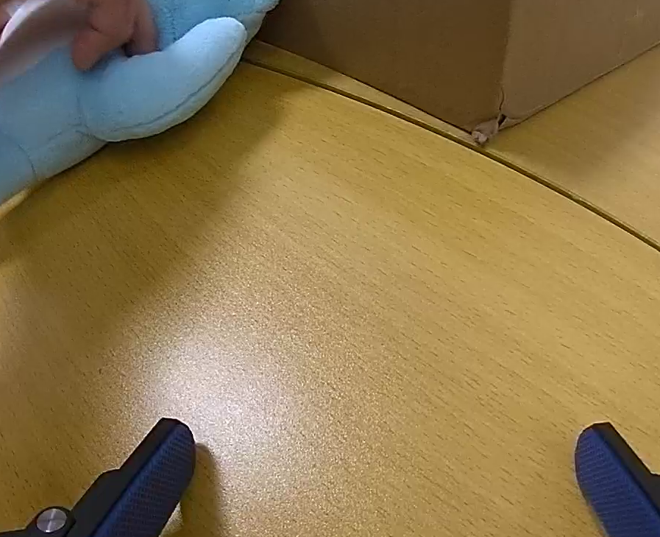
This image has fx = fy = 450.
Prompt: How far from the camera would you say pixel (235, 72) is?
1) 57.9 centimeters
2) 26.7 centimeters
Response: 2)

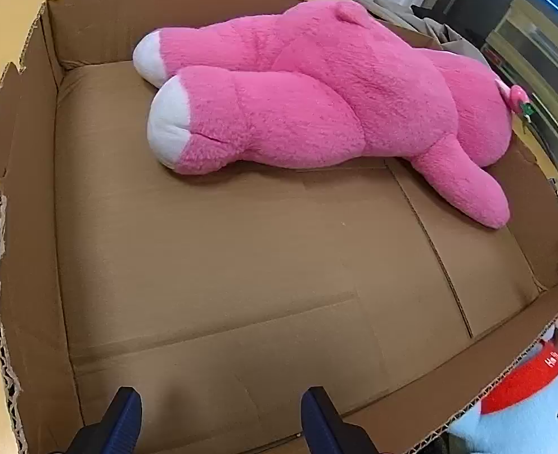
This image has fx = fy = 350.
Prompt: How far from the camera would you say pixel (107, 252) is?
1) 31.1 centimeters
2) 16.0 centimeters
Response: 2)

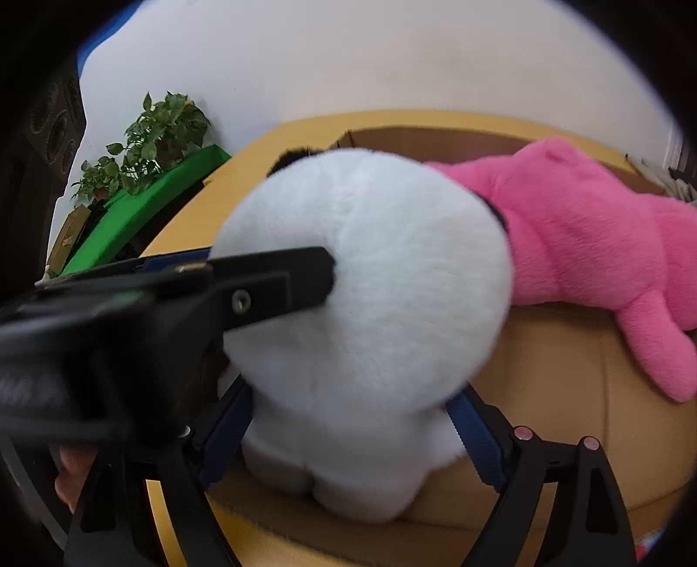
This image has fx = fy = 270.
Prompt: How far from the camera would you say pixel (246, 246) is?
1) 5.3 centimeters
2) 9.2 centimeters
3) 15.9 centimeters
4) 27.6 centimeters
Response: 2)

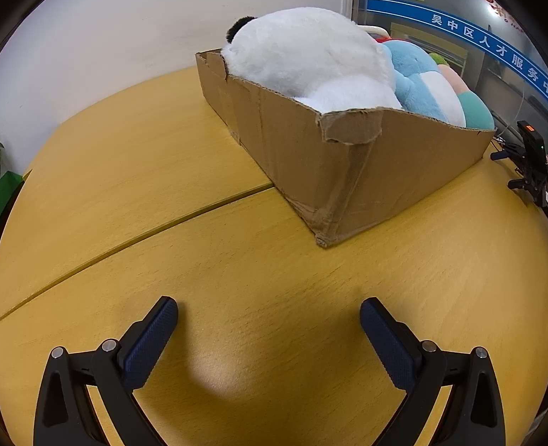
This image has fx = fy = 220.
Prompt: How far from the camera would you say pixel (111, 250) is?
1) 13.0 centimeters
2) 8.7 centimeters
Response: 1)

